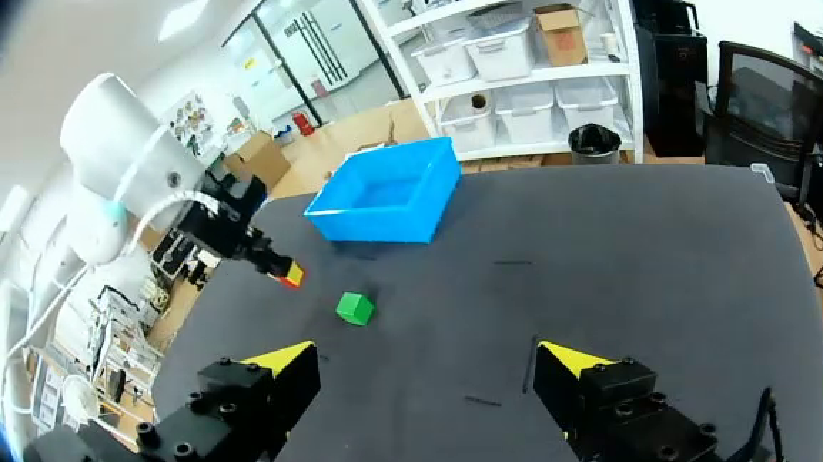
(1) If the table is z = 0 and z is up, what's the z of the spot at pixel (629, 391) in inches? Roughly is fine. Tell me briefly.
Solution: The spot at pixel (629, 391) is 7 in above the table.
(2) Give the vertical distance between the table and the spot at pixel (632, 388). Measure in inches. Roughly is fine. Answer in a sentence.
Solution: Relative to the table, the height of the spot at pixel (632, 388) is 7 in.
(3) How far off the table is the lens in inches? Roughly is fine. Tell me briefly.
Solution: The lens's height over the table is 11 in.
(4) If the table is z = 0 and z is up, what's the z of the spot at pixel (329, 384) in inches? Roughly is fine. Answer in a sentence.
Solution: Measured up from the table, the spot at pixel (329, 384) is at 0 in.
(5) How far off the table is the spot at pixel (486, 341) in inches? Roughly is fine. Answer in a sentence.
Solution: Relative to the table, the height of the spot at pixel (486, 341) is 0 in.
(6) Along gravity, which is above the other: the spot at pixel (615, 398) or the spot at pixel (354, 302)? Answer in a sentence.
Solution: Of the spot at pixel (615, 398) and the spot at pixel (354, 302), the spot at pixel (615, 398) is higher.
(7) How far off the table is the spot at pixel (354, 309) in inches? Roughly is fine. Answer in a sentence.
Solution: Relative to the table, the height of the spot at pixel (354, 309) is 1 in.
